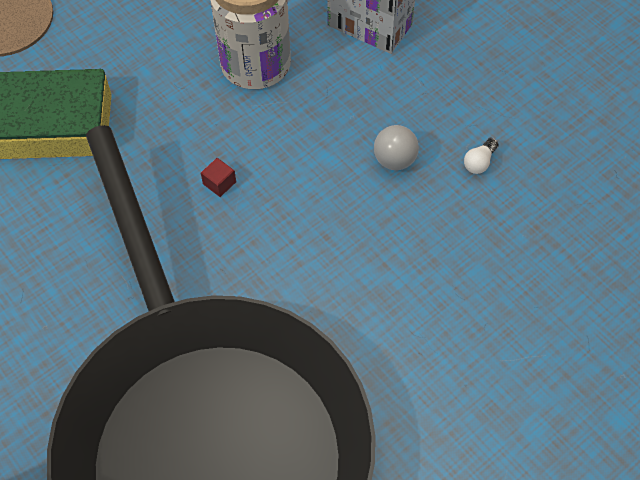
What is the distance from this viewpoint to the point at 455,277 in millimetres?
845

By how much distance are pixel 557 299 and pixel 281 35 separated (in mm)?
335

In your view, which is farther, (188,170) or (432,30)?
(432,30)

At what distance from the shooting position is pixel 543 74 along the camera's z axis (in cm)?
95.0

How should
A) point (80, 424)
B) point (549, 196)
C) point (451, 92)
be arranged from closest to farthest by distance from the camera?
point (80, 424), point (549, 196), point (451, 92)

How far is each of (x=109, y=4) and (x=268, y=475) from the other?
20.05 inches

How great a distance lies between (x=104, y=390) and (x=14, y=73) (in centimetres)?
32.0

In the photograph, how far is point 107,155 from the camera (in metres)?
0.82

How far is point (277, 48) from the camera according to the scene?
0.90m

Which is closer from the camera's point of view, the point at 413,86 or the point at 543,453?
the point at 543,453

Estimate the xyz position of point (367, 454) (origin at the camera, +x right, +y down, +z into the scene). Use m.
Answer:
(0.035, 0.156, 0.729)

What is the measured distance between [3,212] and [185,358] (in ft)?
0.73

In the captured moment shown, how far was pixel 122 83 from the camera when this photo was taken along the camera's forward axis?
0.95 metres

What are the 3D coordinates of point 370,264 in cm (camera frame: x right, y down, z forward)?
(4.3, 2.1, 85.2)

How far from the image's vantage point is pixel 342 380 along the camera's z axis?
765mm

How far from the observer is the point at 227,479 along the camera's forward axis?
758 mm

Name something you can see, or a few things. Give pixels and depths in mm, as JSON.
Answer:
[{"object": "block", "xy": [218, 177], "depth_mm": 872}]

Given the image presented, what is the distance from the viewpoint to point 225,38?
88.8cm
